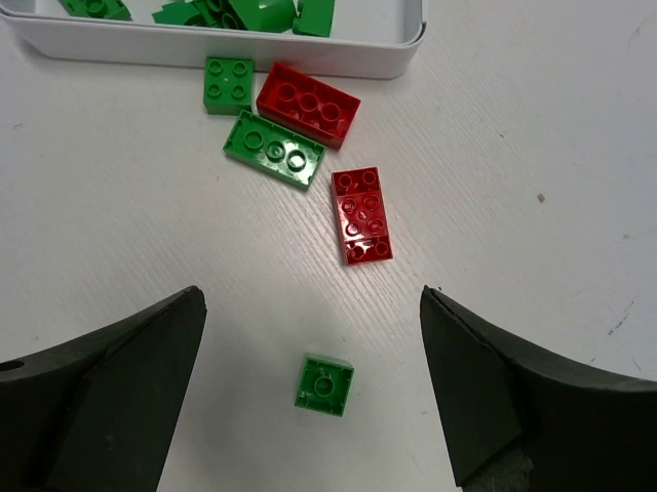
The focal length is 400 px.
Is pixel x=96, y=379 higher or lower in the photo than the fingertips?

Lower.

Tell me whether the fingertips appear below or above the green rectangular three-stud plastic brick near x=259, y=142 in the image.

Below.

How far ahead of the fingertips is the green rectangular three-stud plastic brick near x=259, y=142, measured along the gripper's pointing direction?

6.0 inches.

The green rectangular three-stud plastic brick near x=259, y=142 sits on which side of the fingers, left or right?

Left.

